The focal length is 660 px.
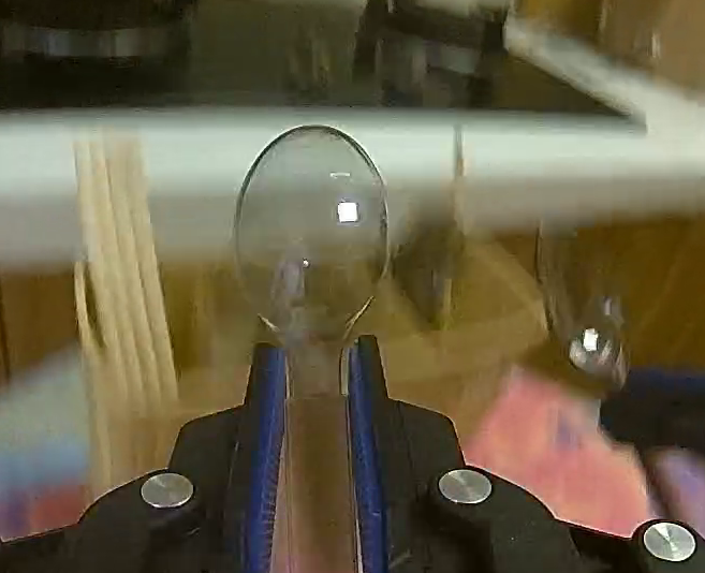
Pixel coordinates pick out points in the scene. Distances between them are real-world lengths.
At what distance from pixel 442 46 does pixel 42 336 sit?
0.54 m

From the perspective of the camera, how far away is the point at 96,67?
476 millimetres

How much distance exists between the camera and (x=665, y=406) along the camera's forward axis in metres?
0.17

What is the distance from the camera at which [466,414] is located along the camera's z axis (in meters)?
0.29

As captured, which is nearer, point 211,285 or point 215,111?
point 211,285

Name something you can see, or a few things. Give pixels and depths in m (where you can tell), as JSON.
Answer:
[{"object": "black stove", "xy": [267, 69], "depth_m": 0.557}, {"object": "spoon", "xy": [313, 229]}]

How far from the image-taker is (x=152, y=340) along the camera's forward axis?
0.22 metres

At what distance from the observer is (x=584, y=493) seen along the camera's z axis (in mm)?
388

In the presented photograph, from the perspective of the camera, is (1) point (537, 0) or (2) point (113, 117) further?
(1) point (537, 0)

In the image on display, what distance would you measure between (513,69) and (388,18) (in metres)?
0.17

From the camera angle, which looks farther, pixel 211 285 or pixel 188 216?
pixel 188 216

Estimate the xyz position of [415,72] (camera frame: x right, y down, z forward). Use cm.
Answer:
(5.8, -18.9, 56.3)

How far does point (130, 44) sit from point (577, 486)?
1.622 ft

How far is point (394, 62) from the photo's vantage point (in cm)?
58.0

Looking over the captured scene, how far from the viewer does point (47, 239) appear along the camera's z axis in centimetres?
34.6

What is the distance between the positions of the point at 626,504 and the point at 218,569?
1.255ft

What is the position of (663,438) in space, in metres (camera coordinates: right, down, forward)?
(0.085, 0.044, 0.165)

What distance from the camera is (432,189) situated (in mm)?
458
